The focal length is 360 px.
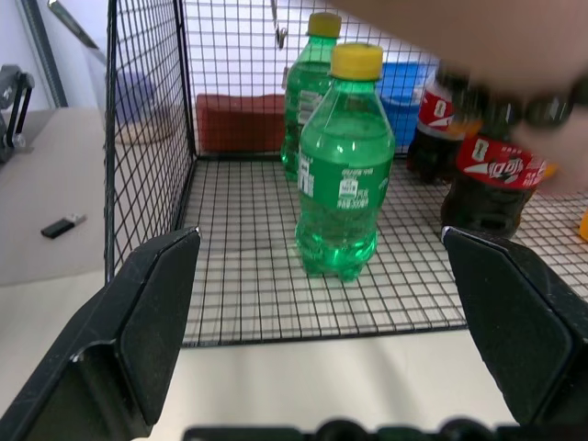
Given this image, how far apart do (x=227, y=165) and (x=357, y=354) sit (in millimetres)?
268

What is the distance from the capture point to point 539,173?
0.834 ft

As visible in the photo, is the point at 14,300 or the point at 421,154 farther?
the point at 421,154

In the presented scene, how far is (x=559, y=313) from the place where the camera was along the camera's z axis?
2.44 inches

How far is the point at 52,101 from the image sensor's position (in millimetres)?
678

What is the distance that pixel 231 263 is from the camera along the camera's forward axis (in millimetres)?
284

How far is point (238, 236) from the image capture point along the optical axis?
311 millimetres

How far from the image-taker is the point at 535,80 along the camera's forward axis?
15.6 cm

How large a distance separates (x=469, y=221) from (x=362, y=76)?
15.7cm

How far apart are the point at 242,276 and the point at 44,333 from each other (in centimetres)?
13.0

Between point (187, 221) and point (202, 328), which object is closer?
point (202, 328)

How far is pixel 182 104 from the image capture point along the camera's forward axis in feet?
1.275

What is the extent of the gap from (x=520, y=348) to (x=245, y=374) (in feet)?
0.546

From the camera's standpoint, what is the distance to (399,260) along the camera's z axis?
29.4 centimetres

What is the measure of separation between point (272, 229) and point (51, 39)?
0.616 m

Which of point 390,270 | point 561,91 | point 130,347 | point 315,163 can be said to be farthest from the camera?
point 390,270

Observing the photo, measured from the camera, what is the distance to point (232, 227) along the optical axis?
32.0 centimetres

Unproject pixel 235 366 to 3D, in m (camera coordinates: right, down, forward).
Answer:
(-0.034, 0.084, 0.211)

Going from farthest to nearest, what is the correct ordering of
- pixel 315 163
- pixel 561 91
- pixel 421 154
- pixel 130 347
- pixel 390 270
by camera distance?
pixel 421 154 → pixel 390 270 → pixel 315 163 → pixel 561 91 → pixel 130 347

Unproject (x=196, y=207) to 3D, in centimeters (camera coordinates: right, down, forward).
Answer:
(-9.2, -1.4, 34.3)

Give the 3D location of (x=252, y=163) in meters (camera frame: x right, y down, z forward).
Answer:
(-0.048, -0.068, 0.423)

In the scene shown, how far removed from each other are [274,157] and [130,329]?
1.242 ft

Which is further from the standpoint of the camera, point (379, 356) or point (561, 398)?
point (379, 356)
